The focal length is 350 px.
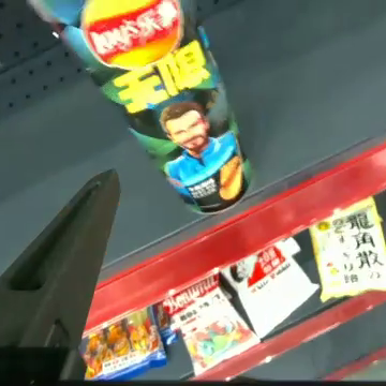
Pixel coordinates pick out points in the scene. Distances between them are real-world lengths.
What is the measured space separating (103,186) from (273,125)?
226 millimetres

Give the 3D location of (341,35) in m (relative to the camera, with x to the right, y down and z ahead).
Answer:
(0.153, -0.162, 0.349)

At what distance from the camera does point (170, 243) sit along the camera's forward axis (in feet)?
0.94

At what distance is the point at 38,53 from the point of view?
449mm

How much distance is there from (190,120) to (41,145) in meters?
0.28

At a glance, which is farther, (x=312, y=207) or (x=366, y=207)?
(x=366, y=207)

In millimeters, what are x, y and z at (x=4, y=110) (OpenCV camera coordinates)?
(-242, -106, 488)

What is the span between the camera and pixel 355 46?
332 millimetres

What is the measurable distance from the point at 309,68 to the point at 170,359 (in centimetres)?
54.4

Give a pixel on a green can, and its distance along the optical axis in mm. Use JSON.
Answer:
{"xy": [178, 118], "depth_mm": 207}

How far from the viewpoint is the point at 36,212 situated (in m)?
0.37

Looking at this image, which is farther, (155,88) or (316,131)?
(316,131)

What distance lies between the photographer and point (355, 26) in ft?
1.15

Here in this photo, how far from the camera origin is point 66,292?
8.9 cm

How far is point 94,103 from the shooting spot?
0.44 metres

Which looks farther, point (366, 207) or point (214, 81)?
point (366, 207)

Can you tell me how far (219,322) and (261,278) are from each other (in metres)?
0.11

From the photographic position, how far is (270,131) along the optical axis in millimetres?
310
